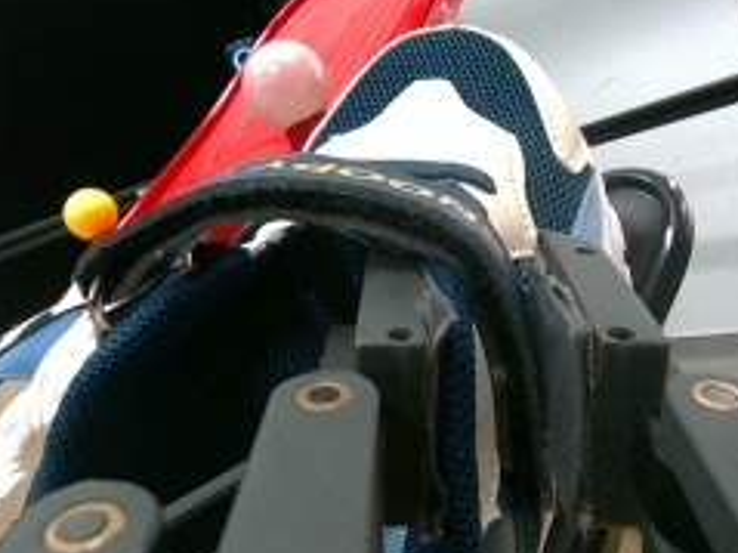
**Question:** Let me know how far beyond the spot at pixel (495,498) the spot at pixel (662,63) sits along the viewing direction.
**Answer:** 146.6 cm

**Question:** What's the depth to the spot at pixel (730,88)?
**Answer:** 97.1 cm

**Question:** For this image, determine the depth of the spot at pixel (489,390).
**Answer:** 9.6 cm

**Question:** depth of the spot at pixel (677,149) relative to the spot at pixel (538,381), how much more
**Answer:** 151.9 cm

**Question:** Give me the range from the camera to the spot at pixel (171,140).
**Answer:** 143.0 cm

